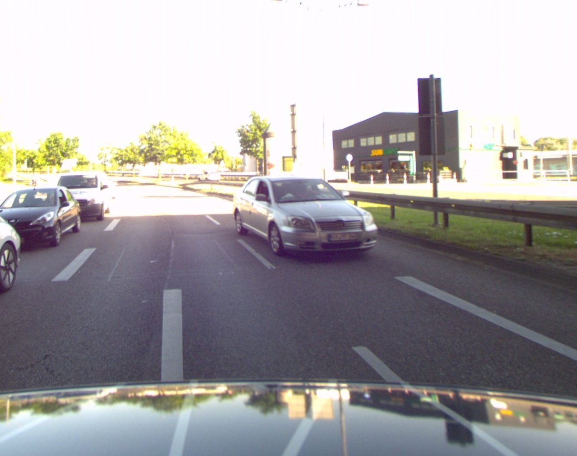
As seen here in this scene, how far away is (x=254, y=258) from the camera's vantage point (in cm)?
816

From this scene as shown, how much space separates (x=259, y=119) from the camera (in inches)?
2119

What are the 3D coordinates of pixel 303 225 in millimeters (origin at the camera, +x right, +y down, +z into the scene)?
(191, -57, 7776)

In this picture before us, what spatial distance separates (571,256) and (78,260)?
28.3 ft

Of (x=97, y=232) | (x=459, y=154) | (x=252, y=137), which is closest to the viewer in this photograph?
(x=97, y=232)

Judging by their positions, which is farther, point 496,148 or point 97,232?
point 496,148

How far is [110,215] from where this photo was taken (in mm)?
16950

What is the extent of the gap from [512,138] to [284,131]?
3560 centimetres

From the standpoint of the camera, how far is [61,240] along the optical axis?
925 centimetres

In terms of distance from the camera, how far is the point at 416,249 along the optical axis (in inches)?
351

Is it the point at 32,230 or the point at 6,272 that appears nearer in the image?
the point at 6,272

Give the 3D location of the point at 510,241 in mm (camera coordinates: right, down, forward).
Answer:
(4089, 186, 9225)

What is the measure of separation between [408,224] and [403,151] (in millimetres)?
34198

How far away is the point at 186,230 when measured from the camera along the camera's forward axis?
1191cm

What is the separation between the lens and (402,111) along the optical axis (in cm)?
5016

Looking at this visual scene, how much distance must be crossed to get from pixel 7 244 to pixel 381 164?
198 ft

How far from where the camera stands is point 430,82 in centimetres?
1006

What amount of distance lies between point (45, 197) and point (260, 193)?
218 inches

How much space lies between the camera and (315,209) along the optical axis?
8.32 m

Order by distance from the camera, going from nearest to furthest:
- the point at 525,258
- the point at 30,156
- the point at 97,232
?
the point at 525,258 → the point at 97,232 → the point at 30,156

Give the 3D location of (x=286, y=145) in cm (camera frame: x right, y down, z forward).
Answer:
(-25, -483, 2425)

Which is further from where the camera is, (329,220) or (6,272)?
(329,220)

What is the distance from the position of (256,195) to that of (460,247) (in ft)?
13.3
